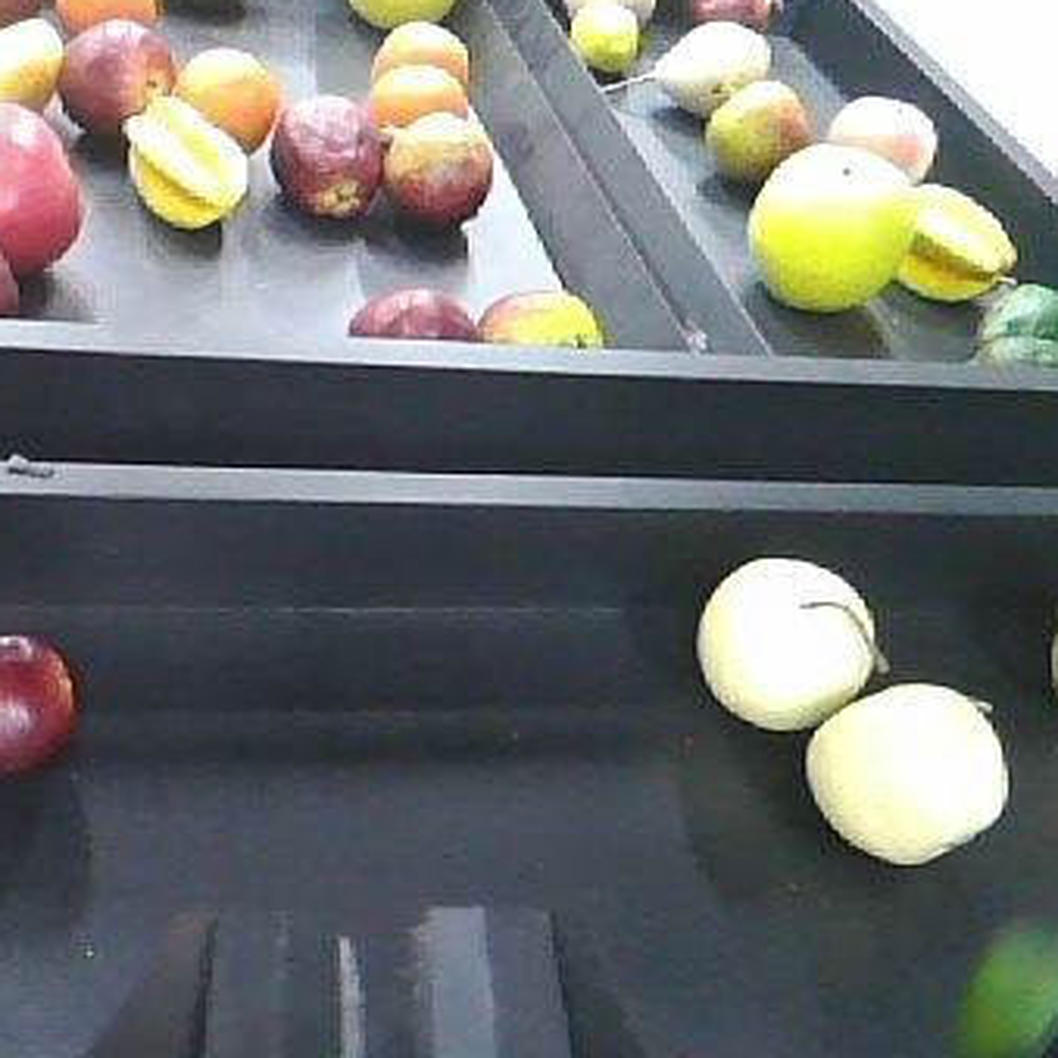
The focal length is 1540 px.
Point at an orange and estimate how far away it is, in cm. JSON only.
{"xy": [220, 82], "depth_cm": 103.7}
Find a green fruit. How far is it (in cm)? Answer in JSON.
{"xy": [1025, 310], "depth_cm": 100.9}
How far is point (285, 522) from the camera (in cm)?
71.8
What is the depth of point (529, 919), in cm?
11.6
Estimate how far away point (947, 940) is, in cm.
66.6
